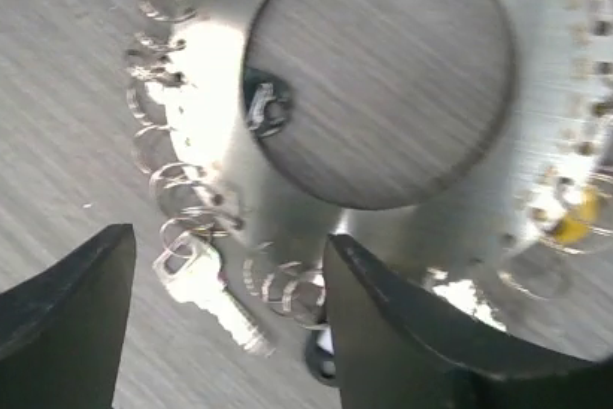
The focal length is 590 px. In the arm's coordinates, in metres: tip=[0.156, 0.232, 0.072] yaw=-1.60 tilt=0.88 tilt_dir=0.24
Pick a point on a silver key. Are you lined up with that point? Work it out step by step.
Silver key: pixel (196, 284)
Going straight down, the gripper lands at: (278, 221)
Offset right in the picture ≈ -0.030 m
Offset up in the picture ≈ -0.024 m
Picture right, in the arm's axes = (cos(yaw), sin(yaw)) = (cos(-1.60), sin(-1.60)) = (-0.029, -1.000)
Picture up, in the arm's axes = (-sin(yaw), cos(yaw)) = (1.000, -0.029)
Move = offset right × picture right + offset up × picture up = -0.030 × (-0.029, -1.000) + (-0.024) × (1.000, -0.029) = (-0.023, 0.031) m
Goal = tip + move = (0.156, 0.232) + (-0.023, 0.031) = (0.133, 0.263) m
Distance to move = √((-0.023)² + 0.031²) = 0.039 m
Lined up (within 0.02 m)? 0.039 ≥ 0.02, so no
